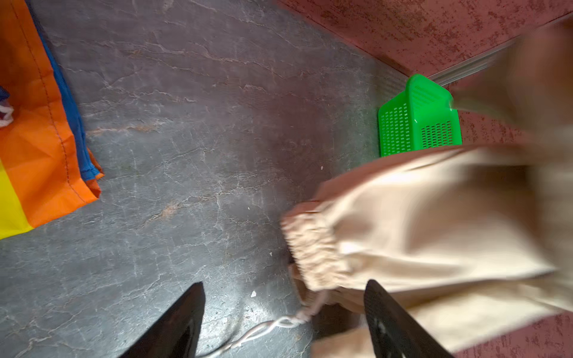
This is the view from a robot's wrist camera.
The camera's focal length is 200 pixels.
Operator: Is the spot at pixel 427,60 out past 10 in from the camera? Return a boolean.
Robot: True
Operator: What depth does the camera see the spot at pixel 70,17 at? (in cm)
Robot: About 22.0 cm.
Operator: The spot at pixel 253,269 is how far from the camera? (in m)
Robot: About 0.309 m.
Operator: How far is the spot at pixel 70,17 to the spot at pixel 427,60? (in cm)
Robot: About 76.3 cm.
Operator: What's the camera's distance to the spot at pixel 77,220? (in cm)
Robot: About 21.1 cm.
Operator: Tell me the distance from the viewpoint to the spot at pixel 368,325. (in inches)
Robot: About 3.5 in.
